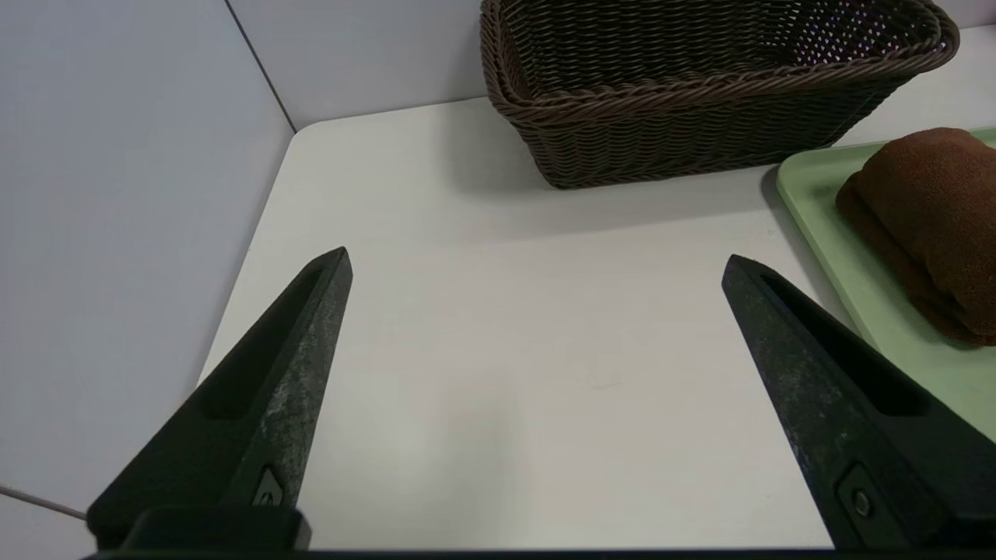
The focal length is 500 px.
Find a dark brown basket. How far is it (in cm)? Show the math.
Position in the image: (648, 90)
Edges: (489, 94), (889, 94)
Apparent size = 889 - 489 = 400 px
Actual size ≈ 26.4 cm
Depth = focal length * actual size / apparent size = 500 * 26.4 / 400 = 33.0 cm
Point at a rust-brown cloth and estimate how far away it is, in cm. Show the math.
Position in the image: (918, 199)
Edges: (916, 133), (916, 307)
Apparent size = 307 - 133 = 174 px
Actual size ≈ 10.8 cm
Depth = focal length * actual size / apparent size = 500 * 10.8 / 174 = 31.0 cm
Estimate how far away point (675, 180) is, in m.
0.401
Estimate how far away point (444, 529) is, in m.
0.264
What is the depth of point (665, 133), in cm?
35.2
